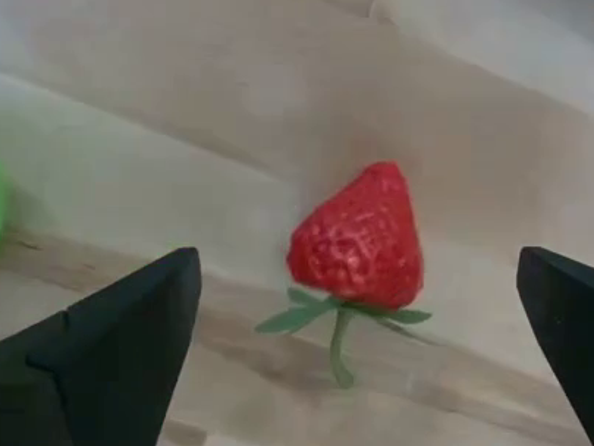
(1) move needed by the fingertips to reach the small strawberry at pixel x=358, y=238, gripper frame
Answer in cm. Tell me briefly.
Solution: 0.4cm to the left, 1.0cm up and 0.5cm back in the hand's frame.
